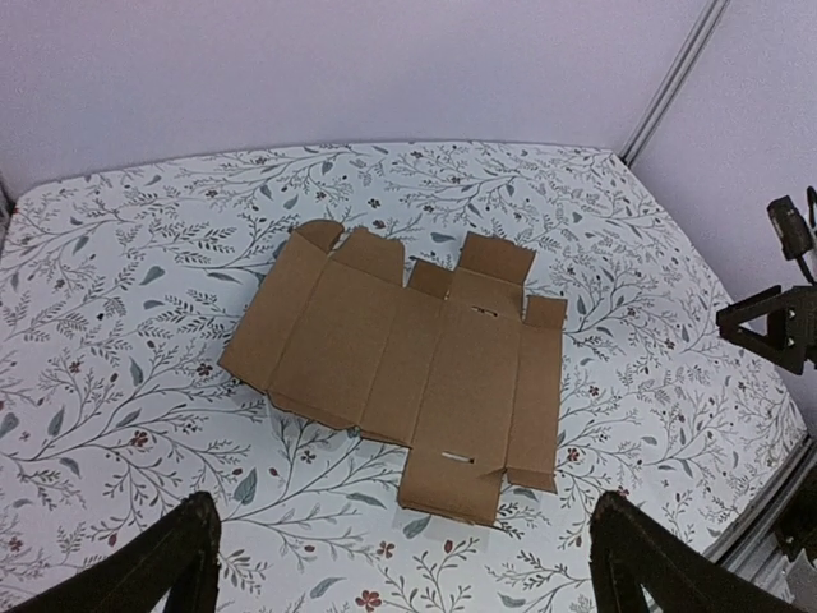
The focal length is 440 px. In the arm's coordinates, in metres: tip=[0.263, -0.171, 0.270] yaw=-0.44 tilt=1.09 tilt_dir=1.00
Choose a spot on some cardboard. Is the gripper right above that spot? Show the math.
Cardboard: pixel (435, 364)
Going straight down, the gripper lands at: (325, 562)
Error right in the image ≈ 0.095 m
Error up in the image ≈ 0.196 m
Image right, in the arm's axes = (cos(yaw), sin(yaw)) = (cos(-0.44), sin(-0.44)) = (0.905, -0.426)
Image up, in the arm's axes = (-sin(yaw), cos(yaw)) = (0.426, 0.905)
Move = error right · image right + error up · image up = 0.095 · (0.905, -0.426) + 0.196 · (0.426, 0.905) = (0.169, 0.137) m
Target = tip + move = (0.263, -0.171) + (0.169, 0.137) = (0.432, -0.034) m
Length of the move = √(0.169² + 0.137²) = 0.218 m
Lined up (within 0.02 m)? 0.218 ≥ 0.02, so no
